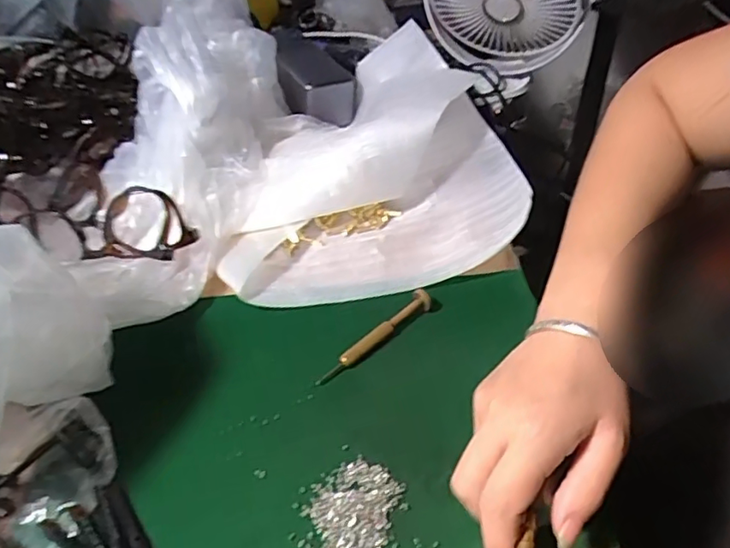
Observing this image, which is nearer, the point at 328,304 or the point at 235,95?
the point at 328,304

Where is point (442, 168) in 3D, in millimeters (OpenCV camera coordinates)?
(64, -87, 478)

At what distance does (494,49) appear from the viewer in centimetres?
63.4

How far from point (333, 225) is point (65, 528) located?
0.889ft

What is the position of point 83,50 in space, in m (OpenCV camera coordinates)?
(-0.277, -0.221, 0.594)

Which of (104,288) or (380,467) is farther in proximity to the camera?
(104,288)

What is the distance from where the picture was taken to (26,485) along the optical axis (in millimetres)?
342

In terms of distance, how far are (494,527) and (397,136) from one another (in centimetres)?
29.2

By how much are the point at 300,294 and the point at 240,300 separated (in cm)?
4.2

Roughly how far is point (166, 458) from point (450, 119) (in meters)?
0.312

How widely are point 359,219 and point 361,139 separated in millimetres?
66

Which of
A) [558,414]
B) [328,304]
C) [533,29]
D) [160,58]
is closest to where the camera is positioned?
[558,414]

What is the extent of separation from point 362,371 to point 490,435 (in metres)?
0.117

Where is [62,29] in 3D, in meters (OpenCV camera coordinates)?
(-0.294, -0.239, 0.588)

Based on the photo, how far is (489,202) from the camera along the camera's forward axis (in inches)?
17.58

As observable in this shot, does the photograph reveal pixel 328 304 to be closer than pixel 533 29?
Yes

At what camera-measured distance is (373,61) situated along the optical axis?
564 millimetres

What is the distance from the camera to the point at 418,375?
1.218 ft

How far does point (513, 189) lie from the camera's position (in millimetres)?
441

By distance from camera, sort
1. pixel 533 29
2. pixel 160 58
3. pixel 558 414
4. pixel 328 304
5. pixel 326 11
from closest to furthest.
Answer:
1. pixel 558 414
2. pixel 328 304
3. pixel 160 58
4. pixel 533 29
5. pixel 326 11

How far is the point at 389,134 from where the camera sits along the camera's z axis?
0.447 m

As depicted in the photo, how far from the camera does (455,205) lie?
46.3 cm

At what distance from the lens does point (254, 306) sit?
0.409 m
